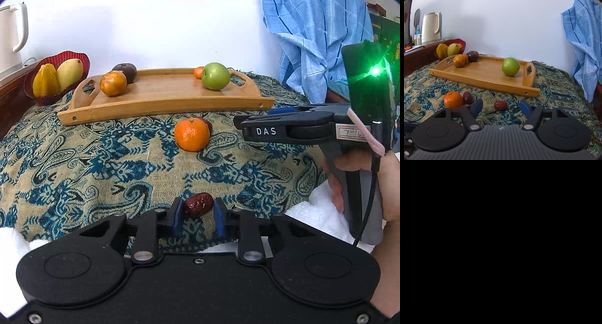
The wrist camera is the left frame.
### Would you mind estimating how wide the loose orange at pixel (191, 134) is?
Options: 88mm | 179mm | 44mm | 363mm
44mm

### Give the depth of the apple at pixel (215, 76) relative to the camera.
Options: 225mm | 342mm
342mm

